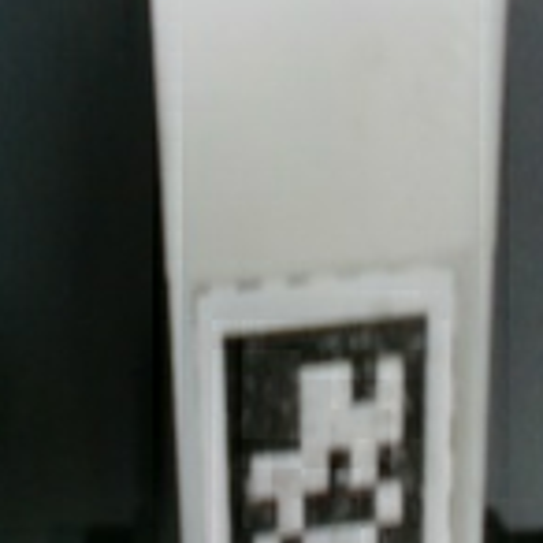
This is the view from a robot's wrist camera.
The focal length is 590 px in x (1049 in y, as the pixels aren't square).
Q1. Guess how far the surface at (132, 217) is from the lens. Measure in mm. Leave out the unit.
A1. 82

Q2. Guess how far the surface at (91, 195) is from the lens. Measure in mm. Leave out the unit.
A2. 81

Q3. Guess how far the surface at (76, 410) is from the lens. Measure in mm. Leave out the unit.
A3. 86

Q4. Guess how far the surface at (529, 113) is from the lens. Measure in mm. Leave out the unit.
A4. 83

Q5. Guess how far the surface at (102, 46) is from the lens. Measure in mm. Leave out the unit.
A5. 77

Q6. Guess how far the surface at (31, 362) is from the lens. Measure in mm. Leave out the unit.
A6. 84

